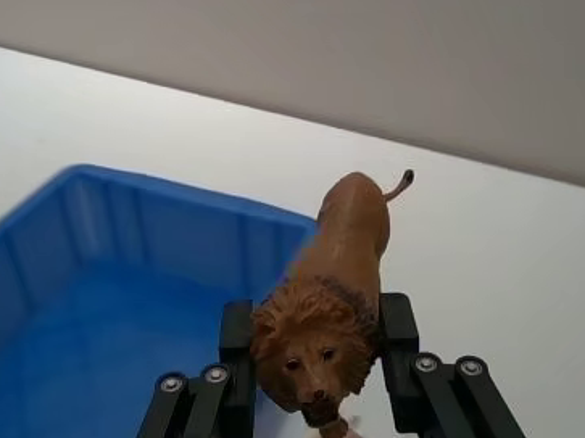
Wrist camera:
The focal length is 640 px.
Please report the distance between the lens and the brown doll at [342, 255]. It's roughly 16.6 cm from the lens.
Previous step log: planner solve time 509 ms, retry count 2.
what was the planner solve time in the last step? The planner solve time was 509 ms.
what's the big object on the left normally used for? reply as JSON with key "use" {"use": "storing or carrying loose items"}
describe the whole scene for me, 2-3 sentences A brown toy lion is between the two black gripper fingers, with its face toward the camera and its tail pointing away. A blue plastic bin sits to the left on a white surface. Behind the surface is a plain greyish area.
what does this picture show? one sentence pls A gripper's black fingers are on either side of a toy lion, next to a blue bin on a white surface.
